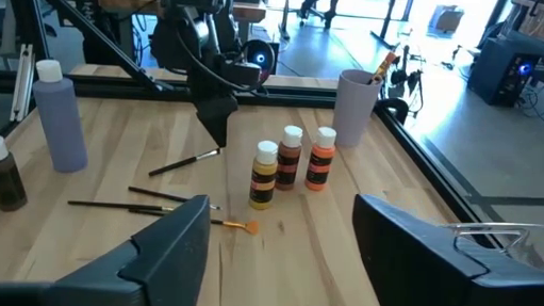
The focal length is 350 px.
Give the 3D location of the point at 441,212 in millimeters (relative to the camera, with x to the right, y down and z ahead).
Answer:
(260, 92, 541)

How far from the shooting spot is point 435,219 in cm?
52.7

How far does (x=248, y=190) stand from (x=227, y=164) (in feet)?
0.233

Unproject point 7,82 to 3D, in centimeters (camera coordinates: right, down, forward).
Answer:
(-56.0, -14.9, 70.0)

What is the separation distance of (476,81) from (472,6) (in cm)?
159.6

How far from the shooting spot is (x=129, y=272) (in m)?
0.059

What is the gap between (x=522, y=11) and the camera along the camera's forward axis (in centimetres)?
334.9

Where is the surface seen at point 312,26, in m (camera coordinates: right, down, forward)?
(0.531, -1.673, 4.573)

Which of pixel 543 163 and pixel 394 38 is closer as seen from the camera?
pixel 543 163

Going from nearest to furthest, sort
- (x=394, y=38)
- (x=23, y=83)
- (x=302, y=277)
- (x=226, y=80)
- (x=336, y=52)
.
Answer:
(x=302, y=277) < (x=226, y=80) < (x=23, y=83) < (x=336, y=52) < (x=394, y=38)

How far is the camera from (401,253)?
0.270 ft

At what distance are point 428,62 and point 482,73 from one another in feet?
2.208

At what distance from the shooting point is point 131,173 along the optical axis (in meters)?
0.526

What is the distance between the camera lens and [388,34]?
4.557 m

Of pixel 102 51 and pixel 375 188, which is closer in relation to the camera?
pixel 375 188

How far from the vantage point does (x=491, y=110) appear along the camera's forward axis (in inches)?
122.88

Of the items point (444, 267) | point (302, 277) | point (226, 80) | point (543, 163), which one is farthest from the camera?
point (543, 163)

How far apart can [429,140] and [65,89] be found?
2.502 metres

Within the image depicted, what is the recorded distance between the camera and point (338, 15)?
14.651 feet

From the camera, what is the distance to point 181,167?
55.5cm

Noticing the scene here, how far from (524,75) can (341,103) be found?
326.7 centimetres

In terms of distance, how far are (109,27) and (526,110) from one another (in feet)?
11.392

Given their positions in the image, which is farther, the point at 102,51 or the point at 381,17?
the point at 381,17
